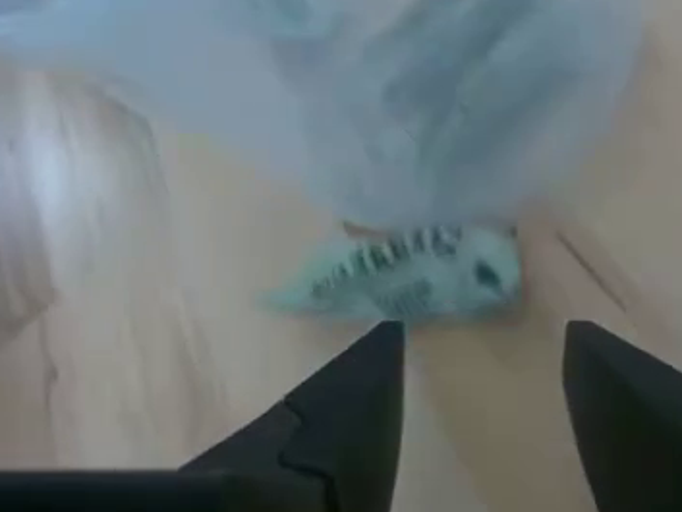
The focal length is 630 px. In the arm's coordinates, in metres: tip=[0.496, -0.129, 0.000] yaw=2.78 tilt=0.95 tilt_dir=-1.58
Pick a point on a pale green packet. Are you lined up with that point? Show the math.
Pale green packet: at (439, 271)
Going straight down, the gripper lands at: (508, 362)
Error right in the picture ≈ -0.010 m
Error up in the picture ≈ 0.018 m
Picture right, in the arm's axes = (cos(yaw), sin(yaw)) = (cos(2.78), sin(2.78)) = (-0.935, 0.354)
Picture up, in the arm's axes = (-sin(yaw), cos(yaw)) = (-0.354, -0.935)
Move = error right × picture right + error up × picture up = -0.010 × (-0.935, 0.354) + 0.018 × (-0.354, -0.935) = (0.003, -0.020) m
Target = tip + move = (0.496, -0.129) + (0.003, -0.020) = (0.499, -0.149) m
Distance to move = √(0.003² + (-0.020)²) = 0.02022 m
Lined up (within 0.02 m)? 0.02022 ≥ 0.02, so no
